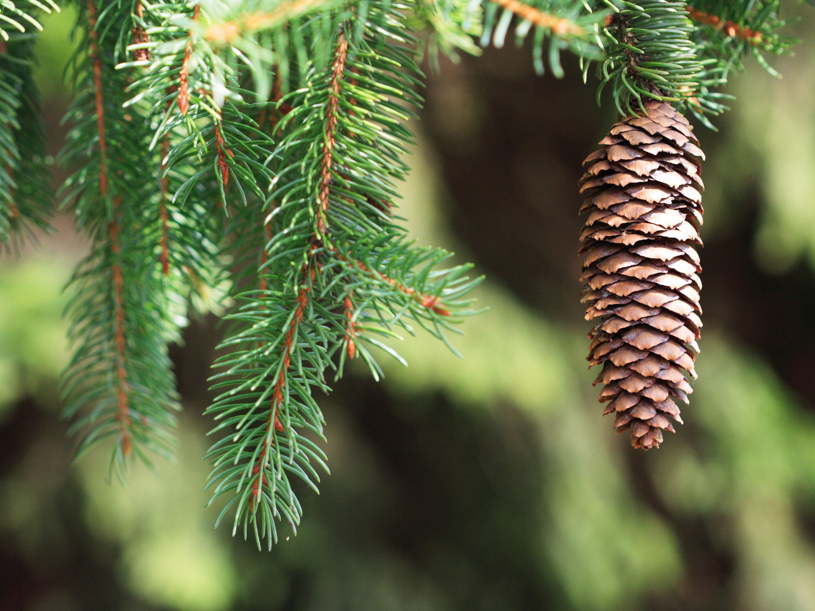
Which object is longer along its longest side, the hanging pine cone at pixel (642, 268) or the brown twig at pixel (276, 399)?
Answer:
The hanging pine cone
Does the width of the hanging pine cone at pixel (642, 268) exceed 2.6 cm?
Answer:
Yes
What's the distance from my viewpoint to the brown twig at pixel (276, 399)? (in centimeters)
Answer:
Around 24.6 cm
Width across the brown twig at pixel (276, 399), please. (in centimeters)
Answer:
Around 0.3 cm
